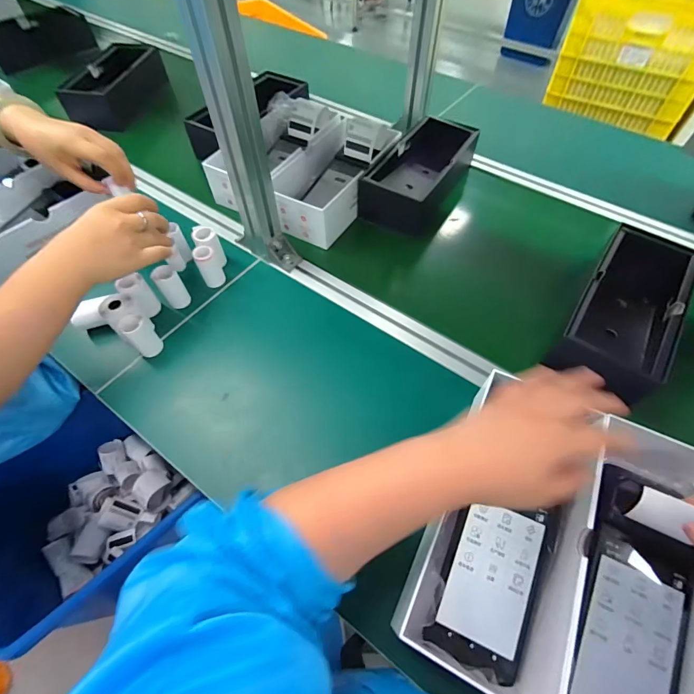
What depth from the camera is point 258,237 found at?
1.794 feet

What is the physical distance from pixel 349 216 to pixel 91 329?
430 millimetres

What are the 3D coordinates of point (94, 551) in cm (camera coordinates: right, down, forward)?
(-44.0, 35.8, 61.6)

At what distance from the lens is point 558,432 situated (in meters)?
0.262

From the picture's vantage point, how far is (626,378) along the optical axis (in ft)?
1.334

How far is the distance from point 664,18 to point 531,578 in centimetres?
161.9

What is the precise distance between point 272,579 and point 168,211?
0.612 m

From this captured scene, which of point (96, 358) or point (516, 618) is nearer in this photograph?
point (516, 618)

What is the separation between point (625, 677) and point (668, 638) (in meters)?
0.049

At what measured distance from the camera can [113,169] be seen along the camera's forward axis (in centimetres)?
48.9

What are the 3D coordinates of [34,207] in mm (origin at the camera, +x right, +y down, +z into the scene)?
(-492, -217, 585)

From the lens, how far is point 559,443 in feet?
0.851

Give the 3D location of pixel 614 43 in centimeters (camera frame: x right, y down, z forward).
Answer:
(87.3, -98.5, 120.0)

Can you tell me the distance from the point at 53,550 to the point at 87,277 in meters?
0.518

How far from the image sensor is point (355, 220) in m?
0.640

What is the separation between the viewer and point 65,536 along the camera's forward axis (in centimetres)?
62.9

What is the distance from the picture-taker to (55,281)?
0.379 metres

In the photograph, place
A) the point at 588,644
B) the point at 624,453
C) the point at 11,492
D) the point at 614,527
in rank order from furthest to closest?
1. the point at 11,492
2. the point at 624,453
3. the point at 614,527
4. the point at 588,644

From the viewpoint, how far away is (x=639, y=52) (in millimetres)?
1186

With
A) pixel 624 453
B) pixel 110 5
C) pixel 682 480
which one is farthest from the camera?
pixel 110 5

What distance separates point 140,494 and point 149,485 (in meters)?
0.020

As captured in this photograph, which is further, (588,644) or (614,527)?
(614,527)
